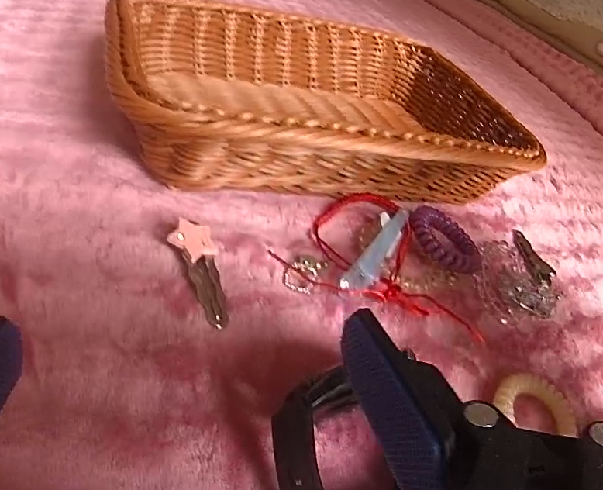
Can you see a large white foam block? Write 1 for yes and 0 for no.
0
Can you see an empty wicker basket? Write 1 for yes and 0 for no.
1
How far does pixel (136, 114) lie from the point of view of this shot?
About 183 mm
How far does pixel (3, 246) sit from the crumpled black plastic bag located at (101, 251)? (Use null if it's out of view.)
null
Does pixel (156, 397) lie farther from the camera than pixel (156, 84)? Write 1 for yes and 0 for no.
0
